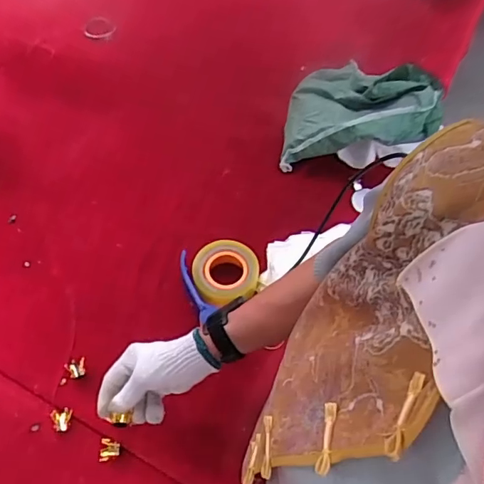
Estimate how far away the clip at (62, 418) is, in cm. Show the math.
Edge pixels: (65, 407), (65, 432)
Real span ≈ 3.6 cm
Span in pixels = 432 - 407 = 25 px
Focal length ≈ 490 px
Depth = focal length · real span / span in pixels = 490 · 3.6 / 25 = 70.6 cm
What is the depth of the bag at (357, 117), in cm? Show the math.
Edge pixels: (284, 125), (443, 88)
Real span ≈ 31.2 cm
Span in pixels = √((443 - 284)² + (125 - 88)²) = 163 px
Depth = focal length · real span / span in pixels = 490 · 31.2 / 163 = 93.8 cm
